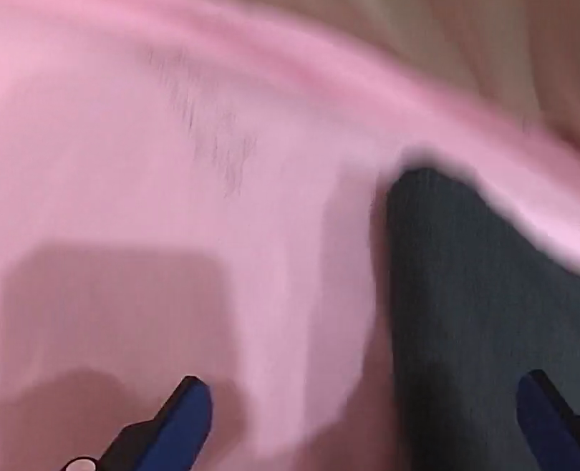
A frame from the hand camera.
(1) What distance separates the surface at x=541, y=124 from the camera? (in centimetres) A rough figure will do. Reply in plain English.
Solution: 27 cm.
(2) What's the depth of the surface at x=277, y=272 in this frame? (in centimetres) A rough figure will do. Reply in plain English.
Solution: It's 19 cm away.
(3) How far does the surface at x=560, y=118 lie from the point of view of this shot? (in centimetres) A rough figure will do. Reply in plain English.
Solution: It's roughly 26 cm from the lens.
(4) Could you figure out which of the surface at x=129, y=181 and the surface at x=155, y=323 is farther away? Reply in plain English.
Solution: It's the surface at x=129, y=181.
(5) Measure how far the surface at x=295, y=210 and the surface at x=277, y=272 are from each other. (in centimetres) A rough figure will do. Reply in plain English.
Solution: They're about 4 cm apart.
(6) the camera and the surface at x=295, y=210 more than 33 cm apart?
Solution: no
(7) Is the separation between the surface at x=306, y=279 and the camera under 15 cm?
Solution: no
